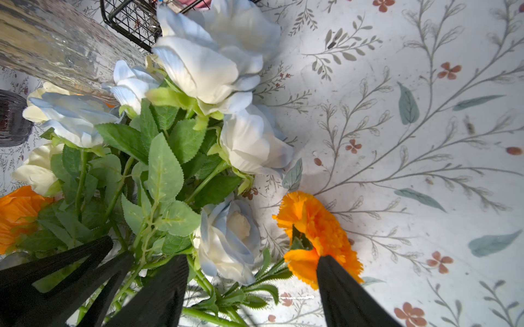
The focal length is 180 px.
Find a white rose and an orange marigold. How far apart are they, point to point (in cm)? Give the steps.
White rose: pixel (226, 242), depth: about 14.8 cm
Orange marigold: pixel (303, 211), depth: about 14.4 cm
Difference in the image plane: about 6.5 cm
Depth difference = 14.8 - 14.4 = 0.4 cm
Distance = sqrt(difference in the image plane^2 + depth difference^2) = sqrt(6.5^2 + 0.4^2) = 6.5 cm
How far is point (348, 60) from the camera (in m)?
0.175
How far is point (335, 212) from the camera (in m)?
0.171
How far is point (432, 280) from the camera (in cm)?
14.4
